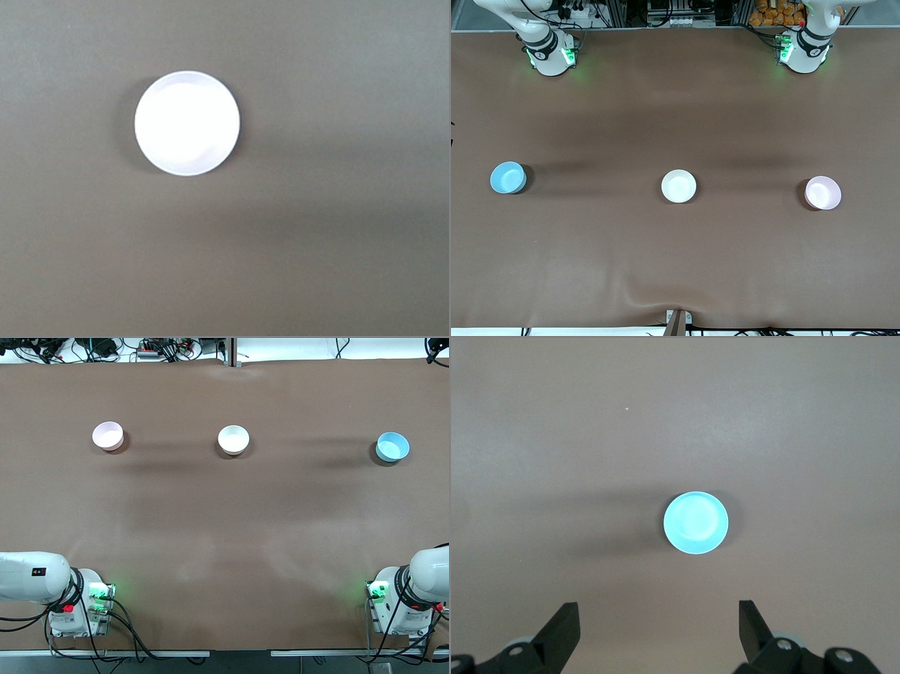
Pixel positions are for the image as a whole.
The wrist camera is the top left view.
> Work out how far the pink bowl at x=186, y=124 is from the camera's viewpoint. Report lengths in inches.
Looks like 23.4 inches.
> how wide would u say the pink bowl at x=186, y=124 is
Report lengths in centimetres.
Best guess: 12.3 centimetres.
